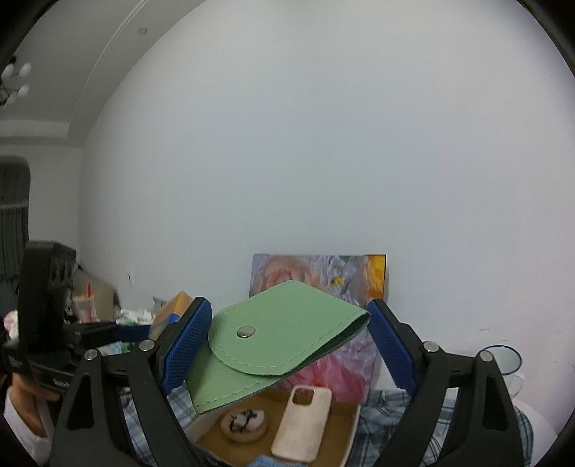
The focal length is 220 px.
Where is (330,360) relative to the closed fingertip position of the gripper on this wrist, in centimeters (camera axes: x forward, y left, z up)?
(24.4, -8.2, -19.3)

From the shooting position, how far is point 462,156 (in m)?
0.32

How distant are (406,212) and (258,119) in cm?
43.1

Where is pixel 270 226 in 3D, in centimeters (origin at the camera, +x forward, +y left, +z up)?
(52.2, 3.9, 3.3)

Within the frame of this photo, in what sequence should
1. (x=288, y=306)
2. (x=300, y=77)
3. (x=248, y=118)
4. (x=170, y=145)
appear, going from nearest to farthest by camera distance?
1. (x=288, y=306)
2. (x=300, y=77)
3. (x=248, y=118)
4. (x=170, y=145)

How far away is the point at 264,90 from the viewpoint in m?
0.51

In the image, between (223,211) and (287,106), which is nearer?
(287,106)

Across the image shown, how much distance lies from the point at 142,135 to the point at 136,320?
840mm

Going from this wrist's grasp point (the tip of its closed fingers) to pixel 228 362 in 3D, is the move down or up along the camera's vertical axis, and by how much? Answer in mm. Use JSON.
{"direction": "down", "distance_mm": 18}

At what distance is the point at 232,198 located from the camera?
1.872 ft

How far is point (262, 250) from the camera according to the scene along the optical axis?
535 mm

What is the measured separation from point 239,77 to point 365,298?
2.328 feet

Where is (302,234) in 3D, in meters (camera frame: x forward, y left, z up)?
(0.486, -0.033, 0.013)

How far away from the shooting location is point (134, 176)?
0.85m

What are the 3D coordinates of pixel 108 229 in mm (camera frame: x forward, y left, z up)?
(1052, 1117, 65)

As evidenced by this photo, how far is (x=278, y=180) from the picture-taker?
50.6cm

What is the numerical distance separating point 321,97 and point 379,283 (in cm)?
43.2

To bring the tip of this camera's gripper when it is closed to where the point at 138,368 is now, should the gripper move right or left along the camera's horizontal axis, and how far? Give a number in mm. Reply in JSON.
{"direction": "left", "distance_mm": 53}

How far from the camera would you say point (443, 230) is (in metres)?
0.35

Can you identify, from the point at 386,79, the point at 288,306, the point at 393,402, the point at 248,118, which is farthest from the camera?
the point at 248,118

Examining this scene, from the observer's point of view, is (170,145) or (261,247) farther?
(170,145)

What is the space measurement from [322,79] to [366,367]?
0.64 metres

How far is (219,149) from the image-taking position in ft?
1.92

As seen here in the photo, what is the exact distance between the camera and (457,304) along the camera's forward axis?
0.34 meters

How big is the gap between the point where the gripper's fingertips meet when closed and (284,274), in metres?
0.34

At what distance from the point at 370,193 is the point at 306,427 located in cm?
44.5
